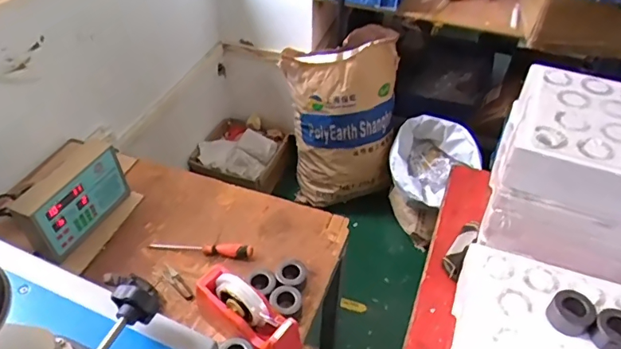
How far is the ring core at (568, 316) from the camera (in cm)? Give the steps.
Opposite edges: (553, 297), (588, 328)
True size ≈ 7.4 cm
Size in pixels = √((588 - 553)² + (328 - 297)²) = 47 px
Focal length ≈ 480 px
Depth = focal length · true size / size in pixels = 480 · 7.4 / 47 = 75.6 cm
